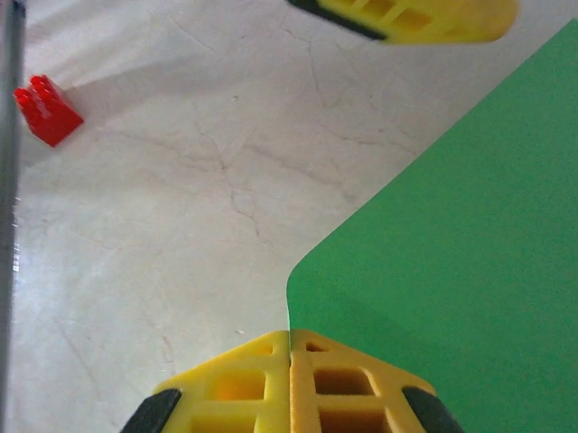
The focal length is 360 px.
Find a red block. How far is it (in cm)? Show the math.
Pixel: (47, 110)
Edges: (26, 87), (66, 136)
Span in the image = √((66 − 26)² + (136 − 87)²) = 63 px
Real span ≈ 4.6 cm
Depth = focal length × real span / span in the image = 360 × 4.6 / 63 = 26.3 cm
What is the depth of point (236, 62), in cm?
24.6
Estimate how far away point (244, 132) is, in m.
0.213
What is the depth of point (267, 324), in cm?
15.5
